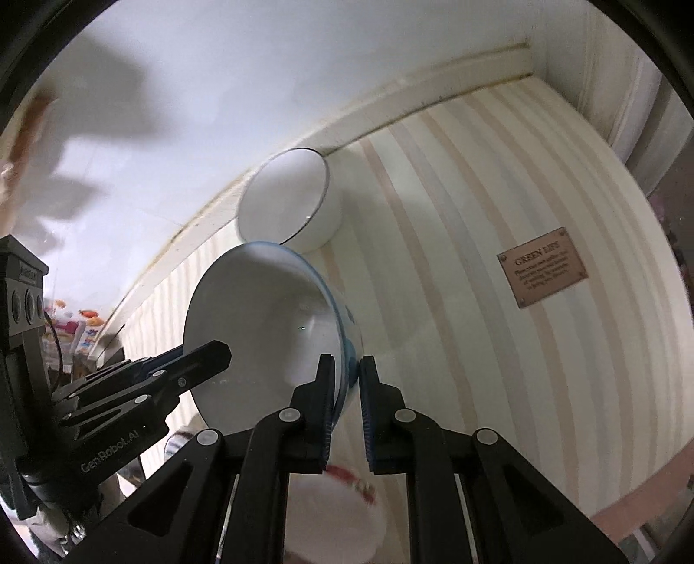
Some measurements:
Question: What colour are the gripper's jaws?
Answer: Black

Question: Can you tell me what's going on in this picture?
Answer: A black gripper is holding a white bowl or cup with a blue rim above a striped surface, where other white dishes and a small brown tag can be seen.

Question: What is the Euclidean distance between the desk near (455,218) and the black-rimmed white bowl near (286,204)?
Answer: Around 19.4 cm.

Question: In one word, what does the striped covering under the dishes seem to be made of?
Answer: Fabric

